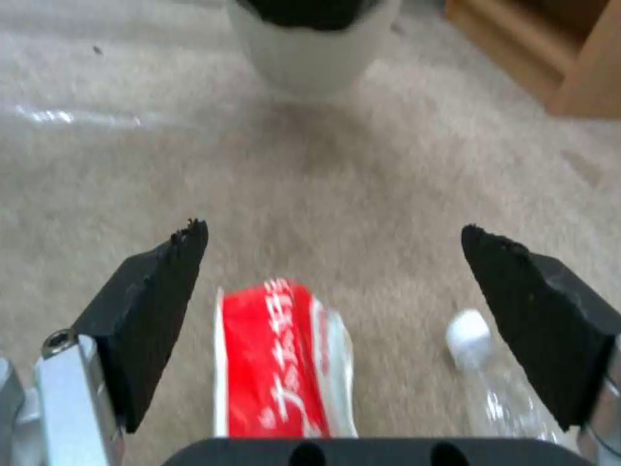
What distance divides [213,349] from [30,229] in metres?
0.184

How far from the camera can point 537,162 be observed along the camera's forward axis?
0.496 metres

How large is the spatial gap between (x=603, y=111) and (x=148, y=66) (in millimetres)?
869

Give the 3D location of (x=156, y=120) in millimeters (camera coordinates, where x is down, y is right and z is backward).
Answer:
(-106, -191, -387)

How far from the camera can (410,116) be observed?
510 millimetres

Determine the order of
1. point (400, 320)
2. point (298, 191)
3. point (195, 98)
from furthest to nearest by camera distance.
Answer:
1. point (195, 98)
2. point (298, 191)
3. point (400, 320)

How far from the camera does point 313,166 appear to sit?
0.390 meters

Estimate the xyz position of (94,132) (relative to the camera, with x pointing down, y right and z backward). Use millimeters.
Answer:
(-87, -246, -355)

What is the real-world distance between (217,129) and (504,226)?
0.371 metres

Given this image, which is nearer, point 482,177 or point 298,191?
point 298,191

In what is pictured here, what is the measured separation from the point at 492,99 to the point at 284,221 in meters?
0.507

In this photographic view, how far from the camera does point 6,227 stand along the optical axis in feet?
0.877

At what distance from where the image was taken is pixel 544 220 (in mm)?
411

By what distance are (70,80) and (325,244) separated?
36.8 centimetres

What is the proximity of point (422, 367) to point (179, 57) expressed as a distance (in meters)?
0.470

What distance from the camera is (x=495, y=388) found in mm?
238

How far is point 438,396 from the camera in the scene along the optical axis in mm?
249

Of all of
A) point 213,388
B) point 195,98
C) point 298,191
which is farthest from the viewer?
point 195,98

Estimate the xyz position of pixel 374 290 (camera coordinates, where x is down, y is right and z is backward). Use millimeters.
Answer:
(40, 59, -297)

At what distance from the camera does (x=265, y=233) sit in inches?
12.36

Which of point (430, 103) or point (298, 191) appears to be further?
point (430, 103)

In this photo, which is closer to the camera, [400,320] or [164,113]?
[400,320]

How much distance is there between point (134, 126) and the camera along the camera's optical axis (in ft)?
1.223
